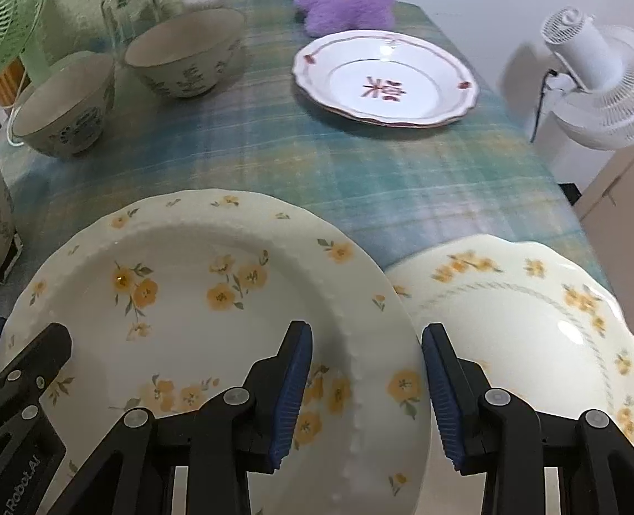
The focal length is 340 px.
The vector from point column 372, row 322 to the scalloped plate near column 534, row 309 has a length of 12.1cm.
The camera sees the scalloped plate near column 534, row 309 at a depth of 17.2cm.
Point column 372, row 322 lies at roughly 12.0cm from the camera.
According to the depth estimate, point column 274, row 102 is 30.0cm from the camera.
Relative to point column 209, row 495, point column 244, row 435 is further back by 2.1cm.
